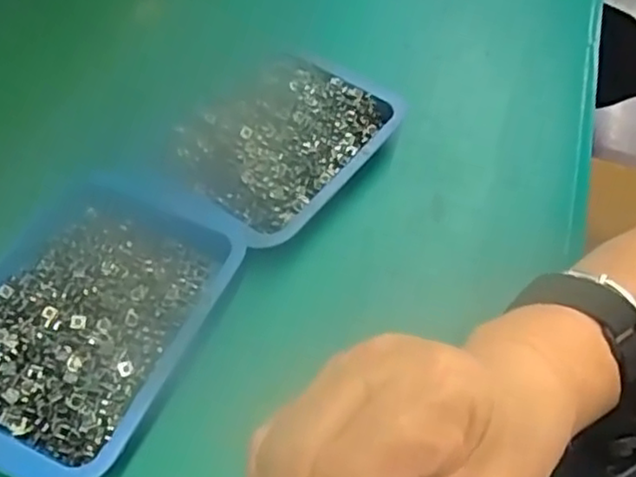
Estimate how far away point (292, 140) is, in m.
0.401
